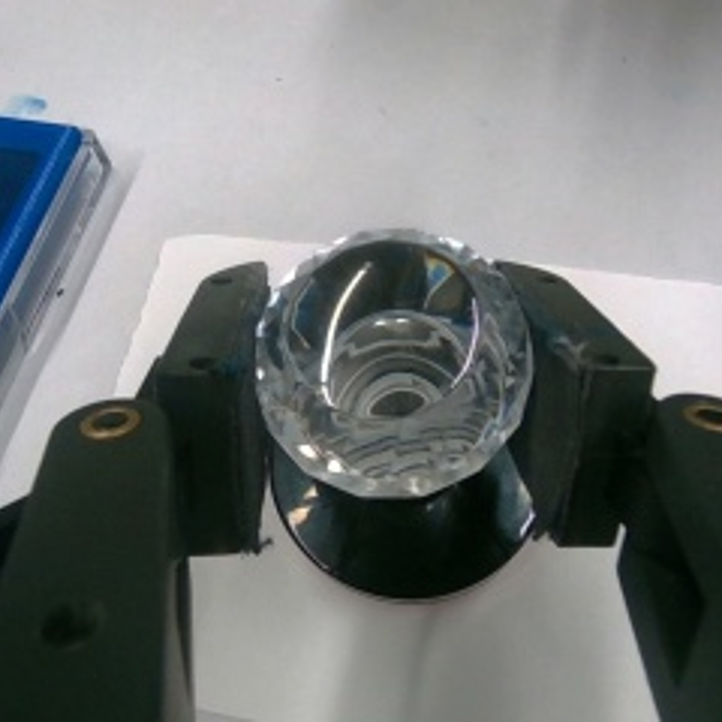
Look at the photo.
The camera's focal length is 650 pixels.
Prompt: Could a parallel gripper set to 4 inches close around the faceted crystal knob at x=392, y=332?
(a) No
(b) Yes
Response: (b)

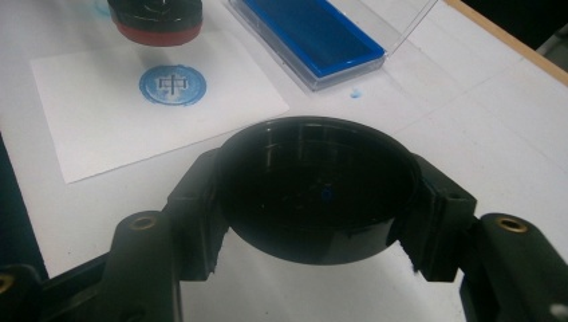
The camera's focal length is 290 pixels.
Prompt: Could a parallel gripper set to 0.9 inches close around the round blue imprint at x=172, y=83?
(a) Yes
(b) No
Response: (b)

